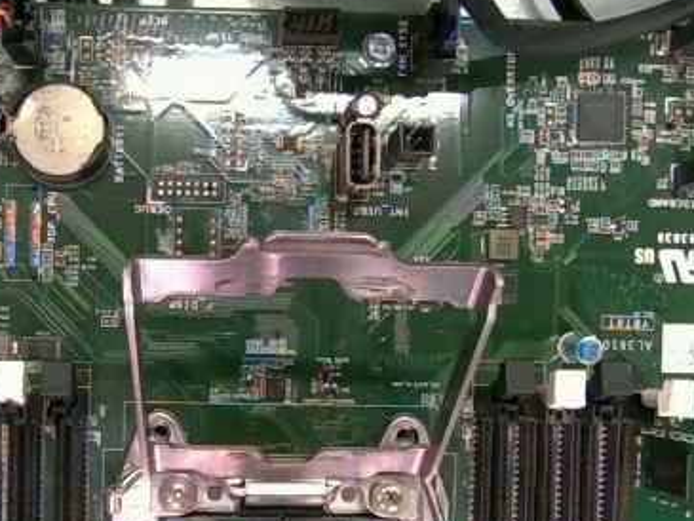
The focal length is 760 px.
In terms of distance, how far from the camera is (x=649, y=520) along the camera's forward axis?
167 millimetres

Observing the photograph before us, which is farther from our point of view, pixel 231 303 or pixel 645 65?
pixel 645 65

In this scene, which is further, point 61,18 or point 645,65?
point 645,65

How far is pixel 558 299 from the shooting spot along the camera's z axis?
0.595 ft

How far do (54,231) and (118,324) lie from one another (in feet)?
0.083

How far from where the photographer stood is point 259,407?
16.7cm

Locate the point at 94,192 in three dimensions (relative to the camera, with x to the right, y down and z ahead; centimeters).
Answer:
(-5.6, -1.5, 16.5)

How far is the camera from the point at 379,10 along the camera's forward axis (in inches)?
7.61

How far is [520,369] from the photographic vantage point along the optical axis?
0.526 feet

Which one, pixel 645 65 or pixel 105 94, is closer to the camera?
pixel 105 94

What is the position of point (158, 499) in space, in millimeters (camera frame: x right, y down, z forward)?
(-40, 51, 155)

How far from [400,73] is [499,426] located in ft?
0.273

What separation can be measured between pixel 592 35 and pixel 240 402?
113mm

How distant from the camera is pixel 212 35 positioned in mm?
174

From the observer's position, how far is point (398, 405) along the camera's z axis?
0.565ft

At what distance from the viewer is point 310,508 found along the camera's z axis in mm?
162

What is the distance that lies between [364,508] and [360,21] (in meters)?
0.109
